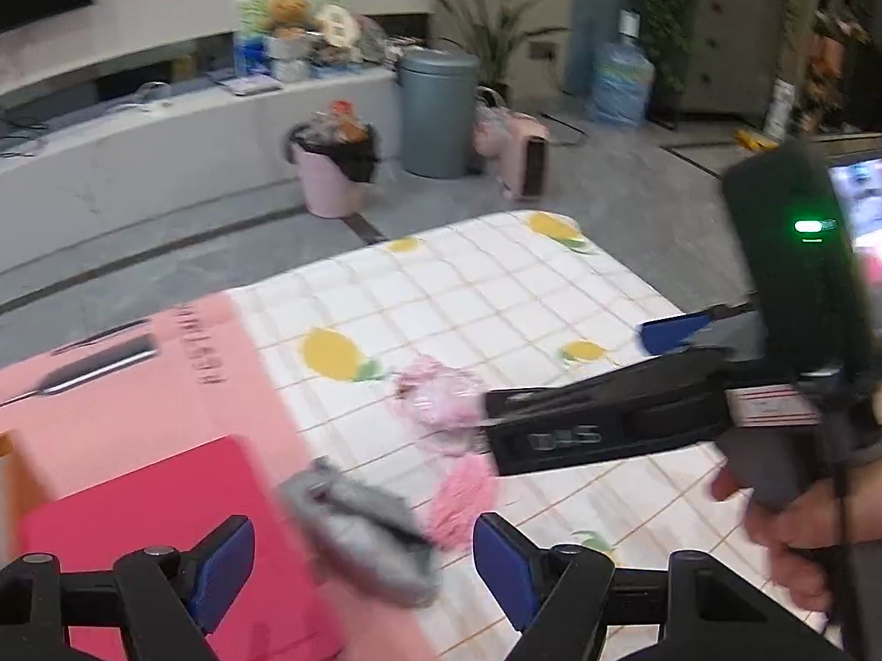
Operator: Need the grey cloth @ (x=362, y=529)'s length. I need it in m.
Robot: 0.109 m
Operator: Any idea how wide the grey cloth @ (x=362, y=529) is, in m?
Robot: 0.056 m
